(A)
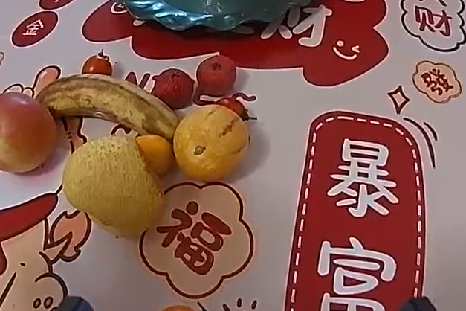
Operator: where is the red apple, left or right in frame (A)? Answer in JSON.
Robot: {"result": "left"}
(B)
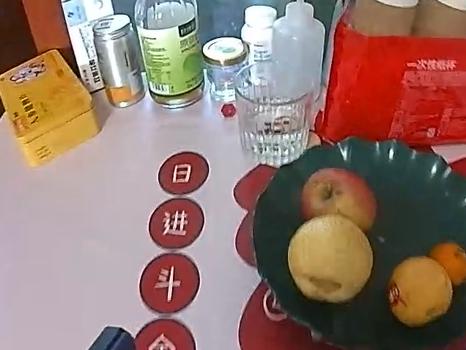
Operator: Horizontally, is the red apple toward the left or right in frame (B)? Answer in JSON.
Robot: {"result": "right"}
